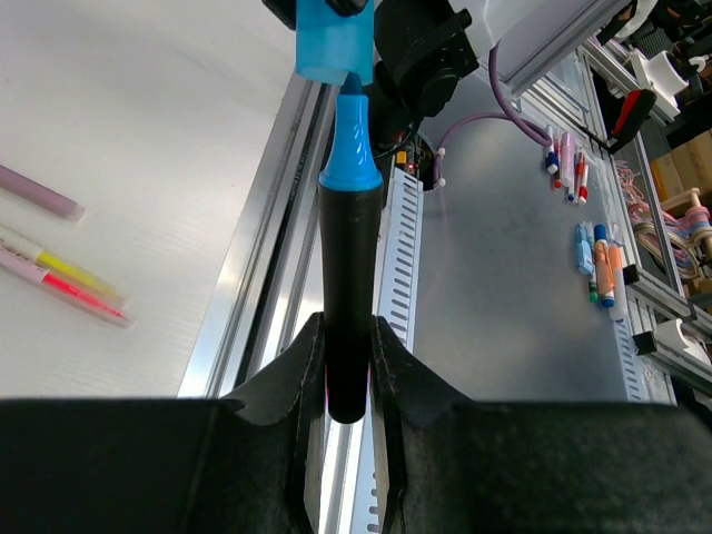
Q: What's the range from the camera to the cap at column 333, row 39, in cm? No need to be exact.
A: 10 centimeters
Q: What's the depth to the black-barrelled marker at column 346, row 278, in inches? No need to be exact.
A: 4 inches
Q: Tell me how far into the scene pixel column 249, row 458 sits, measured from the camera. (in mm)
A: 48 millimeters
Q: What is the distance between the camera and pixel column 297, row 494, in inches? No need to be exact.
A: 3 inches
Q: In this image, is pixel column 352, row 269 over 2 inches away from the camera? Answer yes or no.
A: Yes
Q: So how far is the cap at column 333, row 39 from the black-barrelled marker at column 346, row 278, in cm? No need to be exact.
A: 6 centimeters
